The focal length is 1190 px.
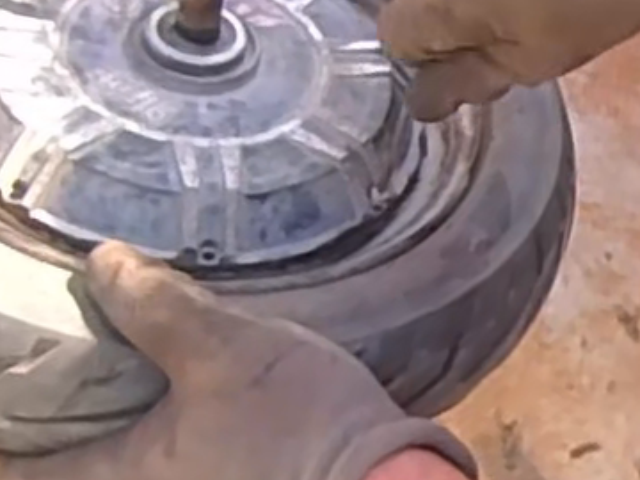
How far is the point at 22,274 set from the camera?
0.429 m

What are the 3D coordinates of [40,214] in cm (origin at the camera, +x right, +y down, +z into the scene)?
(-10.9, -1.0, 47.2)

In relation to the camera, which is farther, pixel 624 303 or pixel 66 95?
pixel 624 303

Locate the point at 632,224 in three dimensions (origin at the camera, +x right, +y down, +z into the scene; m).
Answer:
(0.176, -0.009, 0.667)

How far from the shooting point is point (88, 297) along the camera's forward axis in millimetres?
425

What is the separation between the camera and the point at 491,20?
411 millimetres

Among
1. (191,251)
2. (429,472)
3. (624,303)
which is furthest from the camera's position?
(624,303)

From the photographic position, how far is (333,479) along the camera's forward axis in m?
0.381

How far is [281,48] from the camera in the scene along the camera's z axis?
548mm

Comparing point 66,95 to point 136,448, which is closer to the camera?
point 136,448

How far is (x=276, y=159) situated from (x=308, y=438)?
0.147 m

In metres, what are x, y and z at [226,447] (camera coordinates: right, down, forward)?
(-0.030, 0.068, 0.392)

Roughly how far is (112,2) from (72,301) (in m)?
0.174

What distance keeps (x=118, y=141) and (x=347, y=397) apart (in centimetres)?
15.6

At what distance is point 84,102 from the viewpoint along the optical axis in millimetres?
493

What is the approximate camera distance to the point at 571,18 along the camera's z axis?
15.89 inches

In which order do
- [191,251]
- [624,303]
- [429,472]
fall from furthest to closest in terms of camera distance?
[624,303], [191,251], [429,472]

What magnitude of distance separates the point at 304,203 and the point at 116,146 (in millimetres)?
79

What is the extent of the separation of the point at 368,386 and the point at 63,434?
11.0 cm

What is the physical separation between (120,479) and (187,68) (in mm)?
187

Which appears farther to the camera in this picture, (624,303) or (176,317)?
(624,303)

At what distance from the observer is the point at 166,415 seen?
1.303ft

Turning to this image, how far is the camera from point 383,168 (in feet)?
1.683
